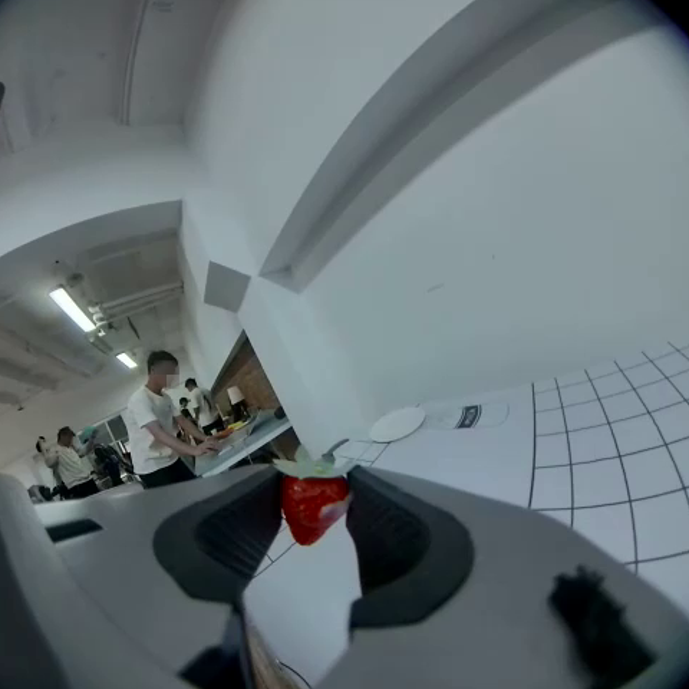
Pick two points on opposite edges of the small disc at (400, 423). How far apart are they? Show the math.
Physical span ≈ 15.6 cm
Opposite edges: (369, 436), (425, 413)
Span in pixels = √((425 - 369)² + (436 - 413)²) = 61 px
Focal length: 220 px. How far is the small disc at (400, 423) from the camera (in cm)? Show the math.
Distance from the camera = focal length × physical span / span in pixels = 220 × 15.6 / 61 = 56.3 cm
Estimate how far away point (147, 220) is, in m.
0.926
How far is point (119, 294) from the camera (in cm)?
242.4
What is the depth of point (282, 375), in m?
1.085
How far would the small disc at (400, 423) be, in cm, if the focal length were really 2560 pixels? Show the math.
Distance from the camera = focal length × physical span / span in pixels = 2560 × 15.6 / 61 = 654.7 cm
